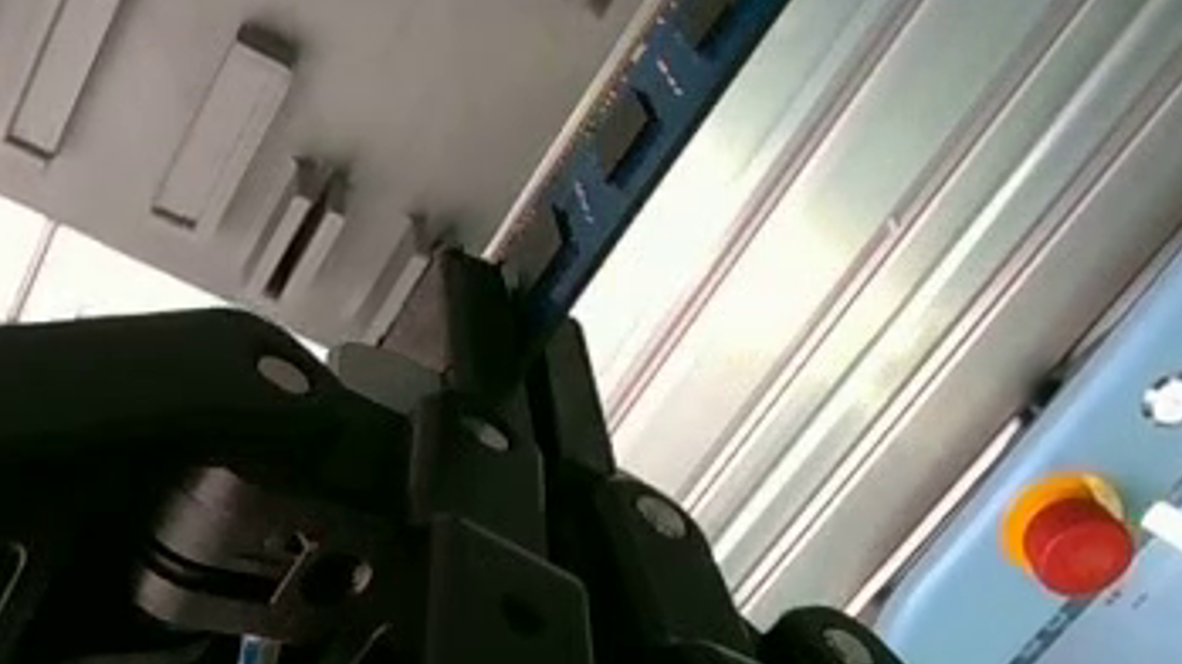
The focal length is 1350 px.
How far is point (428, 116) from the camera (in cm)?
36.6
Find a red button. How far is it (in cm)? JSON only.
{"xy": [1082, 550], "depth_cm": 39.2}
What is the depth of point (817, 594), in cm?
46.4
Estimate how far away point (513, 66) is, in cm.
35.9
